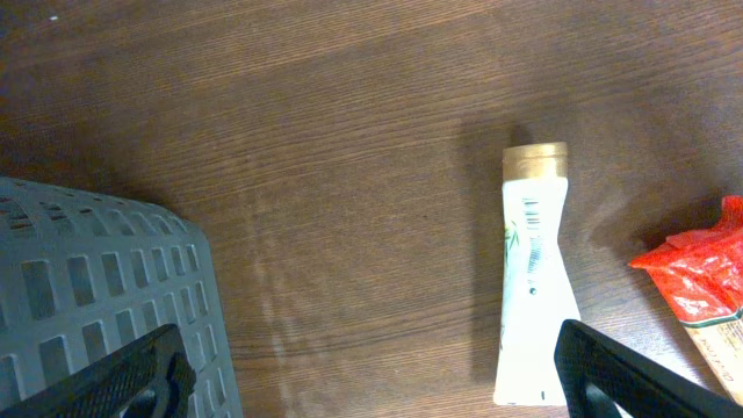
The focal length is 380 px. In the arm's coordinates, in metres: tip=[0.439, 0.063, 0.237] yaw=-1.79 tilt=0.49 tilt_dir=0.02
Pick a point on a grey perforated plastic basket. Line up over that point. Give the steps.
Grey perforated plastic basket: at (107, 271)
Spot straight below the gripper: (406, 254)
Offset right in the image ≈ -0.165 m
Offset up in the image ≈ 0.000 m
Image right, in the arm's axes = (cos(yaw), sin(yaw)) = (cos(-1.79), sin(-1.79)) = (-0.217, -0.976)
Image up, in the arm's axes = (-sin(yaw), cos(yaw)) = (0.976, -0.217)
Move = offset right · image right + offset up · image up = -0.165 · (-0.217, -0.976) + 0.000 · (0.976, -0.217) = (0.036, 0.161) m
Target = tip + move = (0.439, 0.063) + (0.036, 0.161) = (0.475, 0.224) m
Length of the move = √(0.036² + 0.161²) = 0.165 m
Lined up before moving (within 0.02 m)? 0.165 ≥ 0.02, so no
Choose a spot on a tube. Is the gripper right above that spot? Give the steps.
Tube: at (540, 303)
Spot straight below the gripper: (406, 254)
Offset right in the image ≈ 0.107 m
Offset up in the image ≈ -0.035 m
Image right, in the arm's axes = (cos(yaw), sin(yaw)) = (cos(-1.79), sin(-1.79)) = (-0.217, -0.976)
Image up, in the arm's axes = (-sin(yaw), cos(yaw)) = (0.976, -0.217)
Move = offset right · image right + offset up · image up = 0.107 · (-0.217, -0.976) + (-0.035) · (0.976, -0.217) = (-0.057, -0.097) m
Target = tip + move = (0.439, 0.063) + (-0.057, -0.097) = (0.382, -0.034) m
Length of the move = √((-0.057)² + (-0.097)²) = 0.113 m
Lined up (within 0.02 m)? 0.113 ≥ 0.02, so no
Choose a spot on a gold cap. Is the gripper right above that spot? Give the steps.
Gold cap: at (532, 161)
Spot straight below the gripper: (406, 254)
Offset right in the image ≈ 0.099 m
Offset up in the image ≈ 0.077 m
Image right, in the arm's axes = (cos(yaw), sin(yaw)) = (cos(-1.79), sin(-1.79)) = (-0.217, -0.976)
Image up, in the arm's axes = (-sin(yaw), cos(yaw)) = (0.976, -0.217)
Move = offset right · image right + offset up · image up = 0.099 · (-0.217, -0.976) + 0.077 · (0.976, -0.217) = (0.054, -0.113) m
Target = tip + move = (0.439, 0.063) + (0.054, -0.113) = (0.493, -0.050) m
Length of the move = √(0.054² + (-0.113)²) = 0.125 m
Lined up (within 0.02 m)? 0.125 ≥ 0.02, so no
